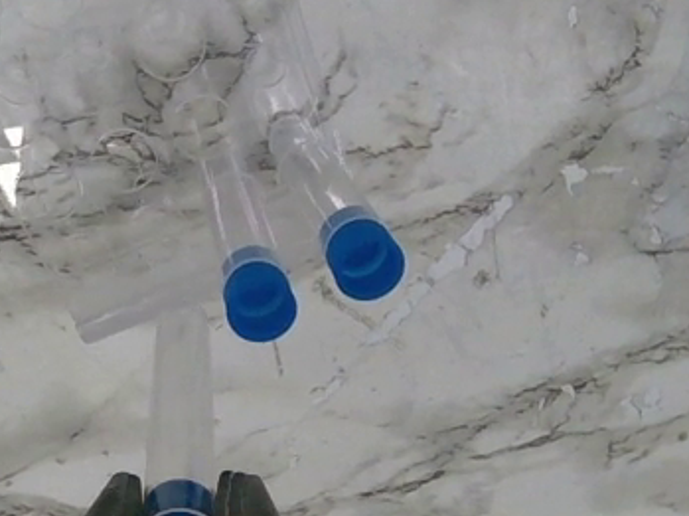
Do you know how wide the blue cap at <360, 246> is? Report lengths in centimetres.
1.2 cm
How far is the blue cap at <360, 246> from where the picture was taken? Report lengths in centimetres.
15.0 cm
